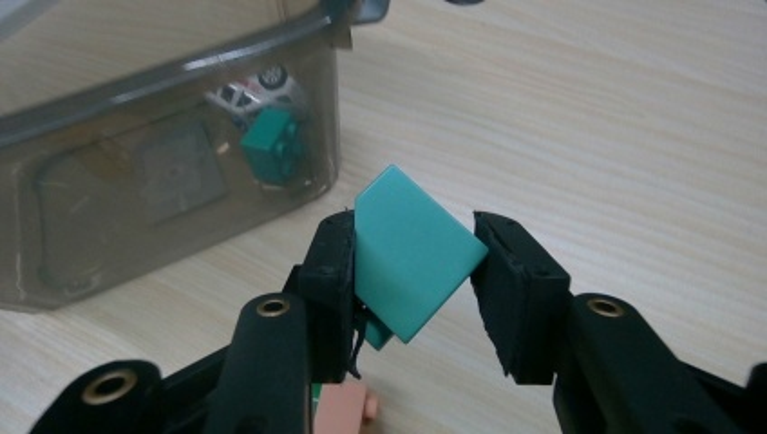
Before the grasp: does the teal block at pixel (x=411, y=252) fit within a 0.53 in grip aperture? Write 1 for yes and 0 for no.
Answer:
0
